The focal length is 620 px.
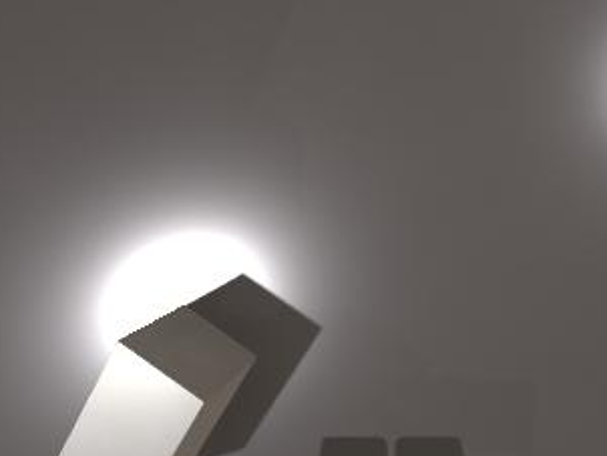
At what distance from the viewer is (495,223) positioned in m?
0.21

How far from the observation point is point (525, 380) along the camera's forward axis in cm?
21.9

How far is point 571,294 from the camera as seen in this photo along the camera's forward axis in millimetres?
208

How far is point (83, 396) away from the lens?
0.952 feet

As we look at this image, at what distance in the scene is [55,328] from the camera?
0.29m

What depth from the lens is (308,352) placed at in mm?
248

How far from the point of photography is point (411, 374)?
234 mm
